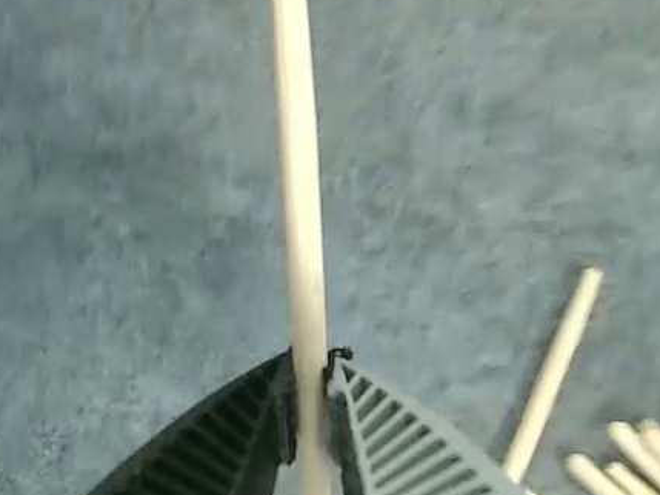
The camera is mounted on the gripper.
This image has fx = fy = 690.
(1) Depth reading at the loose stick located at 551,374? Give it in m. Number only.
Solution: 0.181
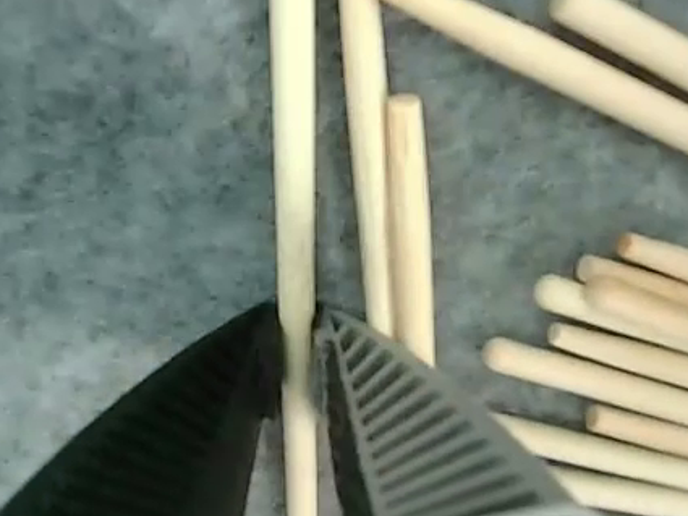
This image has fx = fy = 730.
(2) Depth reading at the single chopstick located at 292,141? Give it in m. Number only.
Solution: 0.091
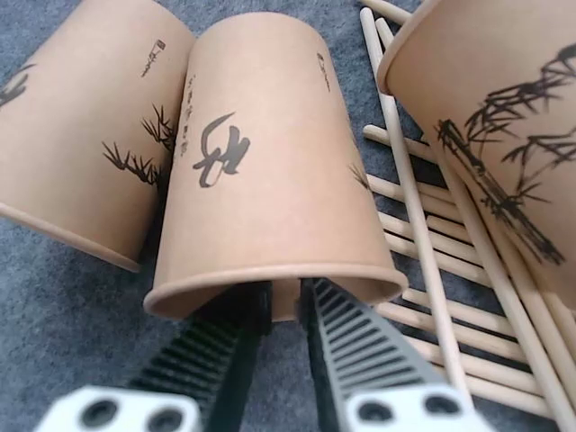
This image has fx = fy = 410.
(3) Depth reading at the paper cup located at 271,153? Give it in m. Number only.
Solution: 0.101
